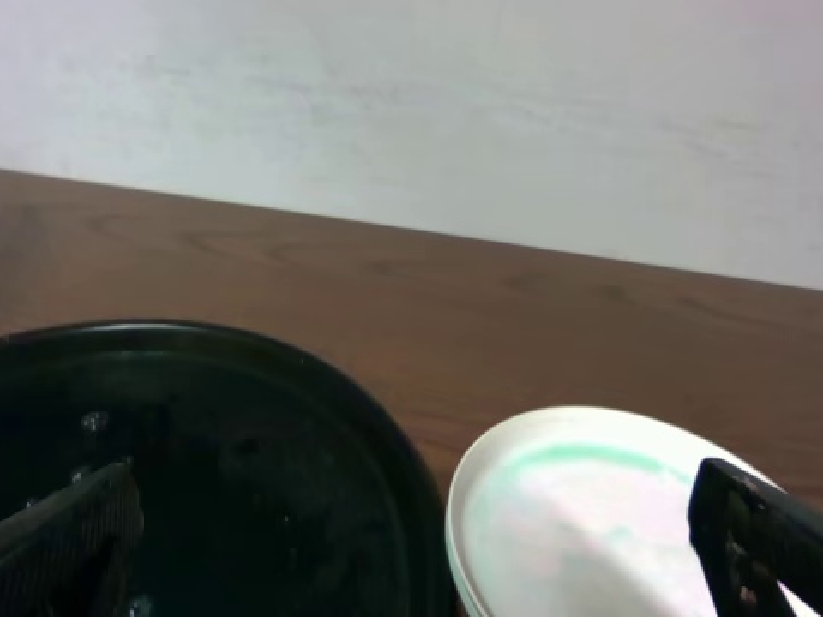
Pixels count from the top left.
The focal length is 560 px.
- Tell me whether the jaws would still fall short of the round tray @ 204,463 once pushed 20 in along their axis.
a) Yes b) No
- b) No
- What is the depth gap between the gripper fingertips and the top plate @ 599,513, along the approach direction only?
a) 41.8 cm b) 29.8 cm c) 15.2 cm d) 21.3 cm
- c) 15.2 cm
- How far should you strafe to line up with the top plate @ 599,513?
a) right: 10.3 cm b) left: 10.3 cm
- a) right: 10.3 cm
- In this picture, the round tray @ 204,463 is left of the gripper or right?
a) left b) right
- a) left
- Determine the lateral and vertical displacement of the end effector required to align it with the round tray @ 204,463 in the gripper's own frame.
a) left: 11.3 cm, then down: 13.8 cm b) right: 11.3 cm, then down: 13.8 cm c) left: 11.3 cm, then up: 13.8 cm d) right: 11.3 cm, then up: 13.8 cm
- a) left: 11.3 cm, then down: 13.8 cm
